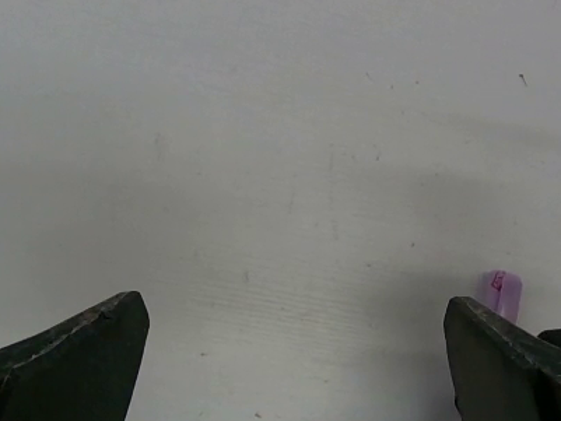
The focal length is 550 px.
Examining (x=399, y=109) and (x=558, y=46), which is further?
(x=558, y=46)

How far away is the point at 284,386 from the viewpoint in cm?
31.8

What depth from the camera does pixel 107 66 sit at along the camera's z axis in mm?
348

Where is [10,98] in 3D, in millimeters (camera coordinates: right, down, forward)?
(-156, -65, 331)

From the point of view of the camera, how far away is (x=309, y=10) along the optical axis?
388 mm

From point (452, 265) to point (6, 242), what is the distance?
271 mm

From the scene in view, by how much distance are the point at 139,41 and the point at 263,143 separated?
100mm

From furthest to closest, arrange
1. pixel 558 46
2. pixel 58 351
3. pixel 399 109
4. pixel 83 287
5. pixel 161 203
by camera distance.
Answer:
pixel 558 46 → pixel 399 109 → pixel 161 203 → pixel 83 287 → pixel 58 351

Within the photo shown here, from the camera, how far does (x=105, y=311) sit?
12.9 centimetres

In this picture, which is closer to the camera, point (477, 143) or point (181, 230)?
point (181, 230)

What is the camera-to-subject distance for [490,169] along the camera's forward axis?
385mm

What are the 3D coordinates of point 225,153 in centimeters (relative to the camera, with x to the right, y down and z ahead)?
(-3.4, -3.5, 34.8)

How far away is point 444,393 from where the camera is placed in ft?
1.10

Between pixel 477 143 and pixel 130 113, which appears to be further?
pixel 477 143

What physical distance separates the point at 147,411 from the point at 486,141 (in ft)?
0.94

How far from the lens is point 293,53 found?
37.6cm

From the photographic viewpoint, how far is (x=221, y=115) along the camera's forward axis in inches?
13.94

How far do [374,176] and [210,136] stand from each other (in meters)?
0.11

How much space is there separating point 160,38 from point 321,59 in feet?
0.35

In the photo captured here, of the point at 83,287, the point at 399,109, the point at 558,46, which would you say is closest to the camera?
the point at 83,287

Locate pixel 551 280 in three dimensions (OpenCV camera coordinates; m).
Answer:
(0.191, 0.049, 0.372)

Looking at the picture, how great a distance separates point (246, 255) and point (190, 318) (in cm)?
5.0

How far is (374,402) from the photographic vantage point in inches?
12.83
